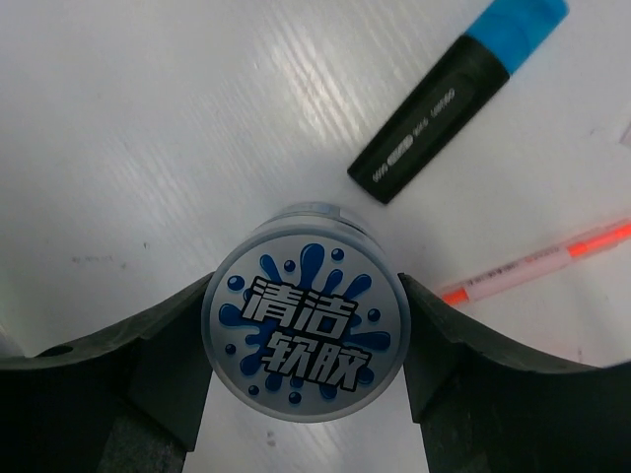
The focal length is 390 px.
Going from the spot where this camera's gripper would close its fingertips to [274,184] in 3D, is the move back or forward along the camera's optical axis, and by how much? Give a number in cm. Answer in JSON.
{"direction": "forward", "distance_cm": 2.8}

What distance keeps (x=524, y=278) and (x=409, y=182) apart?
0.072 m

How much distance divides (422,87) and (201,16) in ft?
0.328

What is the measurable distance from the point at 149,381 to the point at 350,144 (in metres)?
0.144

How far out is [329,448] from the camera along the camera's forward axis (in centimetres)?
19.9

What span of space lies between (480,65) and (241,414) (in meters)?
0.150

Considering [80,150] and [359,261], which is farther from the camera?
[80,150]

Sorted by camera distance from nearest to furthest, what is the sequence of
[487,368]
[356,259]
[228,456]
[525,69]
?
[487,368]
[228,456]
[356,259]
[525,69]

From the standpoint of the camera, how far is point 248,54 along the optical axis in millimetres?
168

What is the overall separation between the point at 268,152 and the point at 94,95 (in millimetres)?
83

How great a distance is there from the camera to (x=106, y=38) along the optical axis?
0.554ft

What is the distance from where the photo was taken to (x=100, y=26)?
0.168 m

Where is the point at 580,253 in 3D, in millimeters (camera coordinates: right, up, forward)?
(120, -9, 179)

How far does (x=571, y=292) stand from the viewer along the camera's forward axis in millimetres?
182

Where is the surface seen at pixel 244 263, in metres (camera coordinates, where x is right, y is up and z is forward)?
(-0.022, -0.008, 0.108)

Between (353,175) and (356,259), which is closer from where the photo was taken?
(356,259)

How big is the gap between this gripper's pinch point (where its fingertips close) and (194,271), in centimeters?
6.7

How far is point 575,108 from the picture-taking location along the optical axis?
169mm

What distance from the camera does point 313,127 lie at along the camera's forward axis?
0.173 meters

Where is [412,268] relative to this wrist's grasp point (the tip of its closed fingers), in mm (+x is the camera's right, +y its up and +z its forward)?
(47, 3, 33)

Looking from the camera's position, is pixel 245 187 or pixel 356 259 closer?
pixel 356 259

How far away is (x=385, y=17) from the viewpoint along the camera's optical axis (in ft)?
0.540

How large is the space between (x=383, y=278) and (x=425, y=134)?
79 mm

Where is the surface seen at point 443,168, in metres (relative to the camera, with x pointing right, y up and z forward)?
(0.054, 0.029, 0.174)

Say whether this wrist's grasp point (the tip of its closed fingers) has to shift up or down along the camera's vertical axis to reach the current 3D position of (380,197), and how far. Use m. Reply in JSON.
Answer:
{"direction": "up", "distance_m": 0.035}

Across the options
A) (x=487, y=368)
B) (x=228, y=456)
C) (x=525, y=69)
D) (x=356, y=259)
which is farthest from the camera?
(x=525, y=69)

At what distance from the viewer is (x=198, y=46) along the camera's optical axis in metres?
0.168
